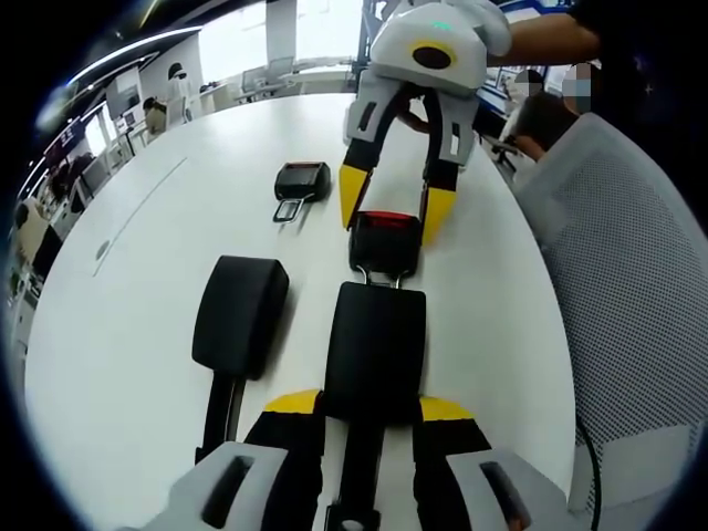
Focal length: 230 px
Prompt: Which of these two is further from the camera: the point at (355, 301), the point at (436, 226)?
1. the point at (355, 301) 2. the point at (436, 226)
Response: 2

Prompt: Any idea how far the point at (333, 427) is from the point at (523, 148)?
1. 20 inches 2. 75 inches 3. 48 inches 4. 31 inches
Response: 3

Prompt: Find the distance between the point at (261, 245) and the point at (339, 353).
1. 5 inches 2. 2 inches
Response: 1

